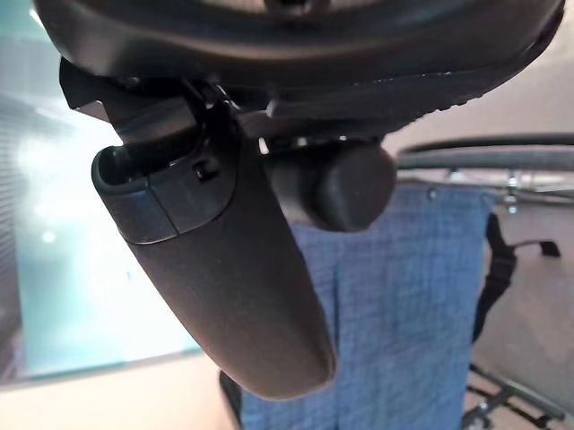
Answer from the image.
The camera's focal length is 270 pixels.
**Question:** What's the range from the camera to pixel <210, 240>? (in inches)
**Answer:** 2.4 in.

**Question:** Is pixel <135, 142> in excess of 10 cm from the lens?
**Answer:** No.

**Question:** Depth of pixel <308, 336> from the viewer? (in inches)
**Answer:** 2.9 in.

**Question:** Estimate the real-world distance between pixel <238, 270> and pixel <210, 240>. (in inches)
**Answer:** 0.4 in.

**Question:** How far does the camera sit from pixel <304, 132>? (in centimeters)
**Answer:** 8.6 cm.

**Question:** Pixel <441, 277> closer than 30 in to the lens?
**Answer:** Yes.

